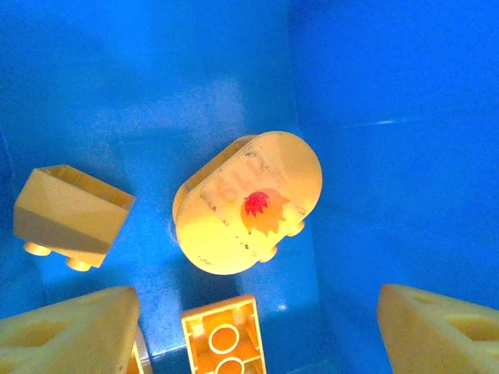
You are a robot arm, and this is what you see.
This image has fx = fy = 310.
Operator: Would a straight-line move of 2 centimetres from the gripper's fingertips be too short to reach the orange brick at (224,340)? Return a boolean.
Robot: True
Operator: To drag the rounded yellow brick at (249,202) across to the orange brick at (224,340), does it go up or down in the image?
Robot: Down
